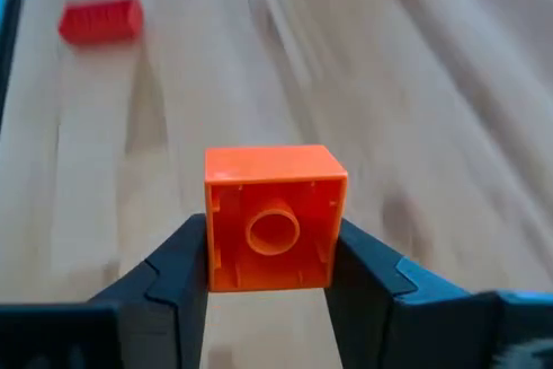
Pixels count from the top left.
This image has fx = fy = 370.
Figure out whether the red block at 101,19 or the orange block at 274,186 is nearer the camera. The orange block.
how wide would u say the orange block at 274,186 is Roughly 3.1 centimeters.
